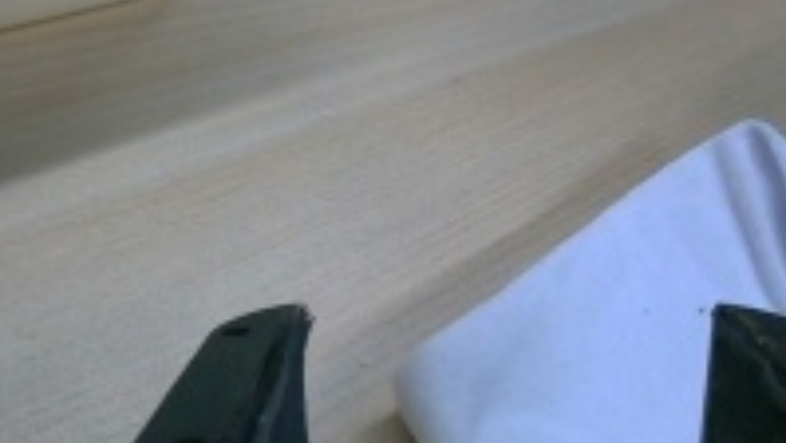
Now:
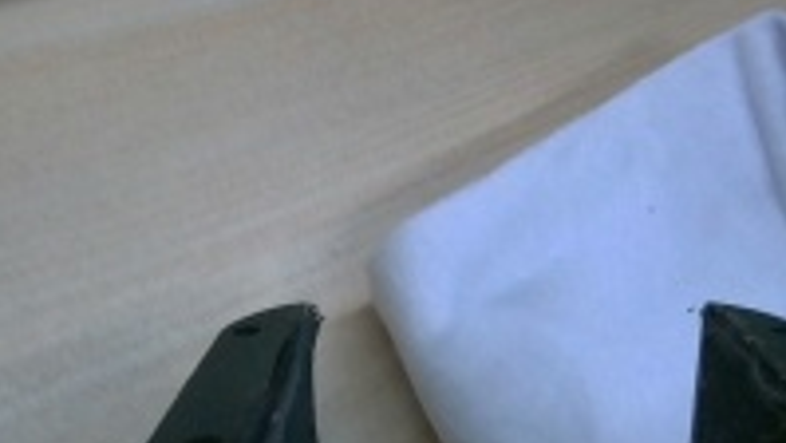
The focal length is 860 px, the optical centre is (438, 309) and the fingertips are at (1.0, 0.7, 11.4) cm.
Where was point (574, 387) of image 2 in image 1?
out of view
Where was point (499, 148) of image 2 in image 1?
[508, 256]
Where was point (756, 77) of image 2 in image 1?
[736, 180]
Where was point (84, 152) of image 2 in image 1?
[140, 291]
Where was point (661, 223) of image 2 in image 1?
[656, 323]
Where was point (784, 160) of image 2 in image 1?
[767, 255]
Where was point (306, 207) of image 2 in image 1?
[334, 326]
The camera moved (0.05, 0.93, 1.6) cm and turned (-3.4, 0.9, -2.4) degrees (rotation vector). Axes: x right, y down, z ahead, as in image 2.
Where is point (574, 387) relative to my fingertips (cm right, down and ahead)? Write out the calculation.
In image 1: out of view, so can't triangulate
Depth by eye ≈ 12.3 cm
Right of the camera = (x − centre x) × depth ÷ focal length = (574 − 438) × 12.3 ÷ 860 = 1.9 cm
Down from the camera = (y − centre y) × depth ÷ focal length = (387 − 309) × 12.3 ÷ 860 = 1.1 cm
From the fingertips = (right, down, depth) − fingertips = (1.9, 1.1, 12.3) − (1.0, 0.7, 11.4) = (0.9, 0.4, 0.9) cm
If I closed now, would that point be between the fingertips? maybe
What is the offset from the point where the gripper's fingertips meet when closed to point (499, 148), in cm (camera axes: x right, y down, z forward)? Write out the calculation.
In image 1: (508, 256)
Lens distortion: small
With the camera's turn undone = (508, 256) rotated by (3.4, -0.9, 2.4) degrees = (498, 207)
Parallax in y = 207 − 148 = 59 px
Pixels from centre = 207 − 309 = -102 px
Depth = (focal length × move down − pixels from centre × move ahead) ÷ parallax = (860 × 0.93 − (-102) × 1.6) ÷ 59 = (799.8 − (-163.2)) ÷ 59 = 963 ÷ 59 = 16.3 cm
Right of the camera = (x − centre x) × depth ÷ focal length = (499 − 438) × 16.3 ÷ 860 = 1.2 cm
Down from the camera = (y − centre y) × depth ÷ focal length = (148 − 309) × 16.3 ÷ 860 = -3.1 cm
From the fingertips = (right, down, depth) − fingertips = (1.2, -3.1, 16.3) − (1.0, 0.7, 11.4) = (0.2, -3.8, 4.9) cm
If I closed now, would that point be between the fingertips? no
